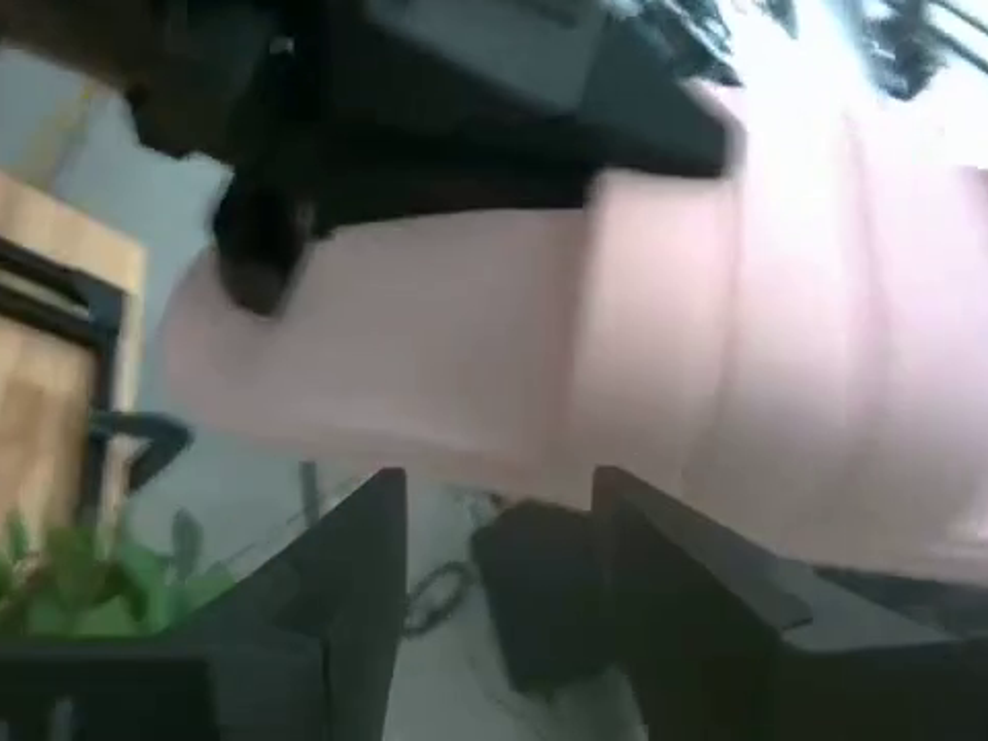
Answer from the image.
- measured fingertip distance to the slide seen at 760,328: 5.0 cm
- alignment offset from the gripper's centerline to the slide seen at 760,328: 4.2 cm right; 2.4 cm up
